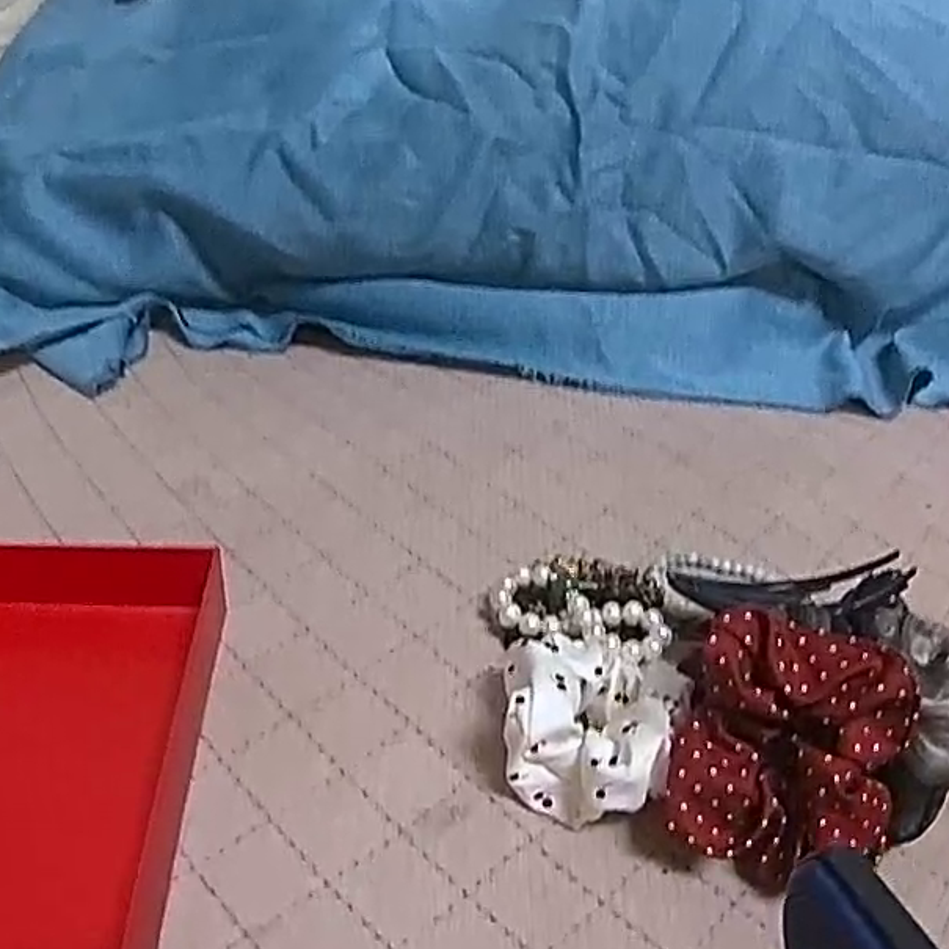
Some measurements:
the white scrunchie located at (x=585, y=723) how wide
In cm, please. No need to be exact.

I'd put it at 6 cm.

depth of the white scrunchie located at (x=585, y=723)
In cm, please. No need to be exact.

The depth is 34 cm.

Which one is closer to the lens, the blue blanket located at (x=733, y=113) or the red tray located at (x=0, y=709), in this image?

The red tray, by the look of it.

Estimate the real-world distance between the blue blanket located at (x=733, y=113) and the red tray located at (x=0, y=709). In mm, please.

Straight line: 541 mm.

